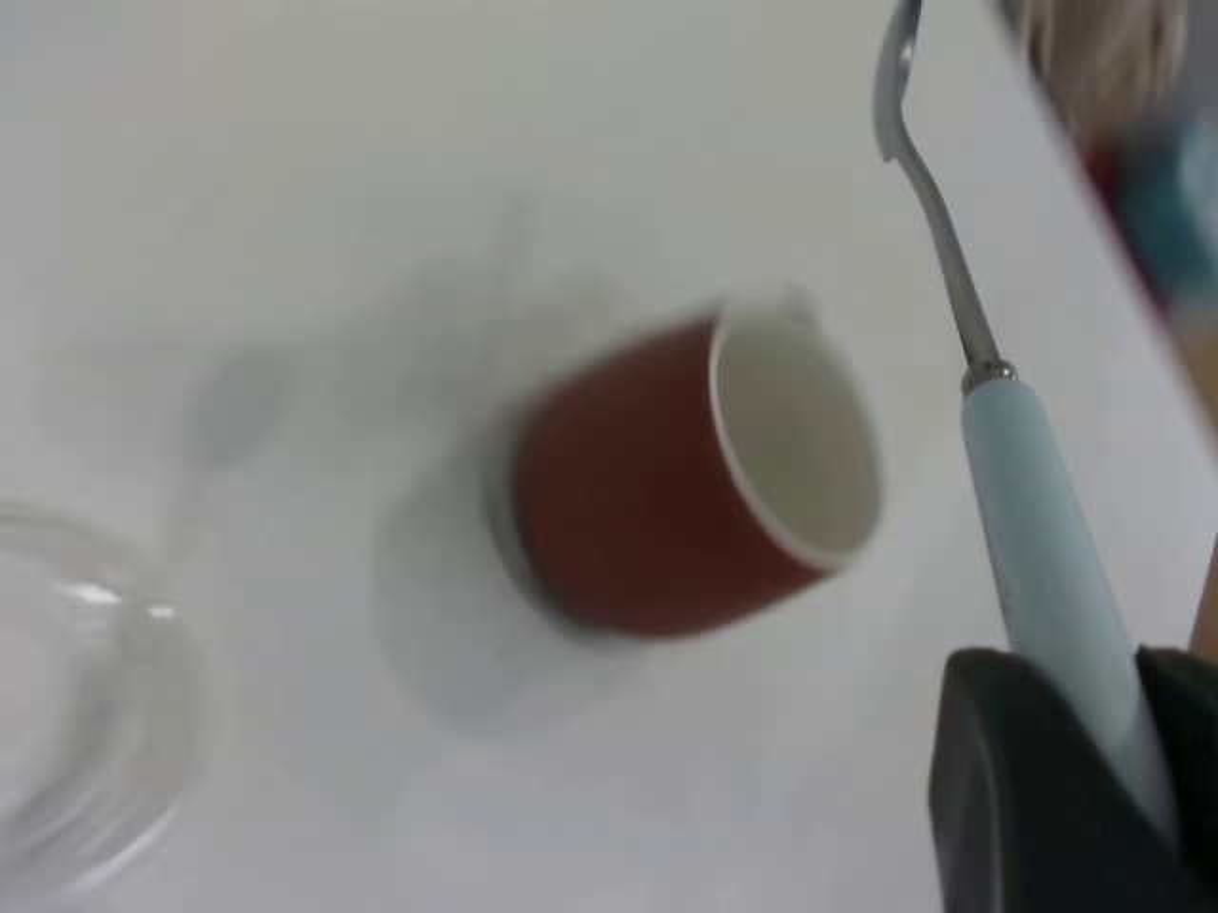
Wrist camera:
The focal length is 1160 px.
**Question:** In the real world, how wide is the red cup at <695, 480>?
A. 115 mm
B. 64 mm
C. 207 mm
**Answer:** A

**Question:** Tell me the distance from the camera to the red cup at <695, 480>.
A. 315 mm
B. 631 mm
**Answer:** A

